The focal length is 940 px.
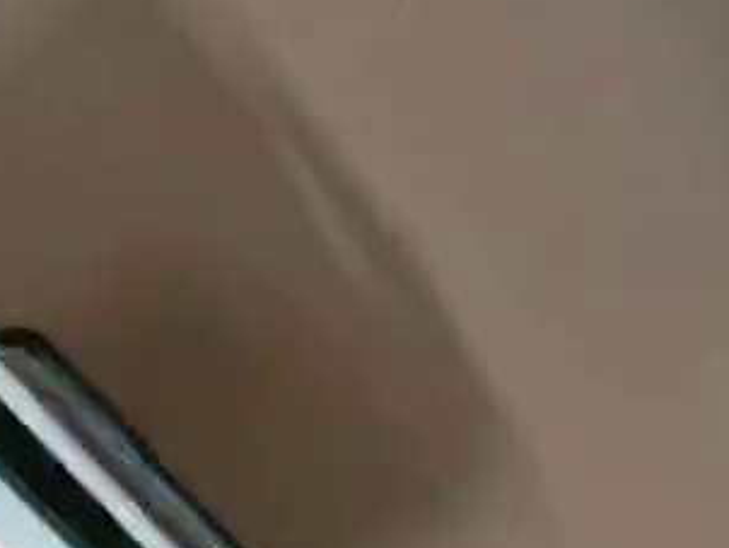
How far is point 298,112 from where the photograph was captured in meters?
0.41

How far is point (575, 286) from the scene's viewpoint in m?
0.44

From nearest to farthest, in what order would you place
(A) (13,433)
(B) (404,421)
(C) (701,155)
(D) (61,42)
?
(A) (13,433) → (D) (61,42) → (C) (701,155) → (B) (404,421)

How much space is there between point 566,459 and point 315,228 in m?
0.17

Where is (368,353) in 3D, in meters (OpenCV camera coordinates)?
(0.001, 0.038, 0.448)

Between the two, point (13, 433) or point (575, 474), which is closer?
point (13, 433)

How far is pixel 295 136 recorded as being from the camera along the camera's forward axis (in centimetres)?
41.7

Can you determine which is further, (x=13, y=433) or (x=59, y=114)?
(x=59, y=114)

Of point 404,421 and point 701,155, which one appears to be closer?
point 701,155

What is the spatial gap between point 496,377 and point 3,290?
237 millimetres

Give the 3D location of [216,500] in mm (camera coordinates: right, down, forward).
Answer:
(-75, 114, 466)

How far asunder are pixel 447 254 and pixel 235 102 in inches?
4.69

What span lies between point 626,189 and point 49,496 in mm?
282

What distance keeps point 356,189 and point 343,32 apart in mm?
69

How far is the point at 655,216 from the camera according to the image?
436 mm

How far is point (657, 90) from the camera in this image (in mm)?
419

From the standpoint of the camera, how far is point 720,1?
41.0 cm

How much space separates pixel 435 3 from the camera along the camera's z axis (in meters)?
0.40

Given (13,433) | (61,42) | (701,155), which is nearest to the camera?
(13,433)

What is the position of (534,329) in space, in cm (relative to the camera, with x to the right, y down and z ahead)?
(8.0, 2.6, 44.9)

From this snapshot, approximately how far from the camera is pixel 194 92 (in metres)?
0.41

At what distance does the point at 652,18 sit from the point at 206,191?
21.0cm

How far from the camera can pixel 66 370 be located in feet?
0.97
